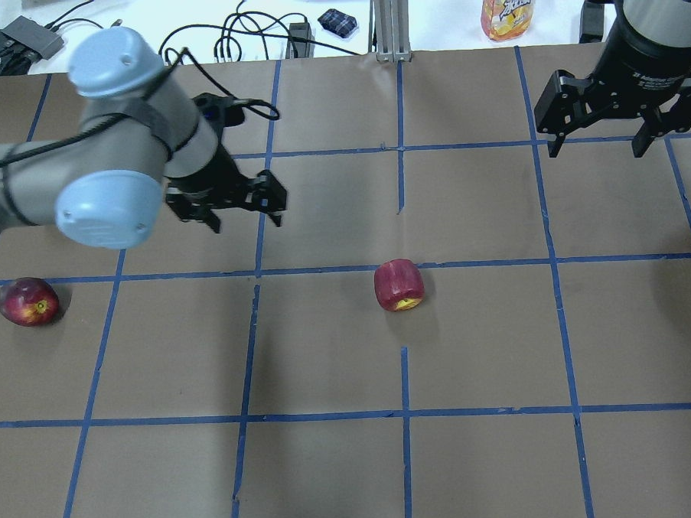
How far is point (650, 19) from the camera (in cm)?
39.6
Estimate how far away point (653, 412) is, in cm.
76.8
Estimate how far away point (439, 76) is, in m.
1.047
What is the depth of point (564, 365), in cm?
80.3
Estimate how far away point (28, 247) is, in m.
0.939
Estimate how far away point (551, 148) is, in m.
0.566
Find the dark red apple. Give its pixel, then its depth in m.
(27, 301), 0.822 m
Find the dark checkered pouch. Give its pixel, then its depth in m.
(343, 25), 1.205 m
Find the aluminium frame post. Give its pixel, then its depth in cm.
(388, 20), 98.0 cm
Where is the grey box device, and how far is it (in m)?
(14, 50), 1.228 m
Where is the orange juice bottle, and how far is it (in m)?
(501, 20), 1.142 m
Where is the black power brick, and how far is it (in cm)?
(298, 30), 121.1 cm
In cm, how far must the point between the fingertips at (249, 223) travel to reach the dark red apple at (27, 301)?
37.7
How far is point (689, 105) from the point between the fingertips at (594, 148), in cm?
10.1
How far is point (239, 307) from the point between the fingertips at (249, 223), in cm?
17.1
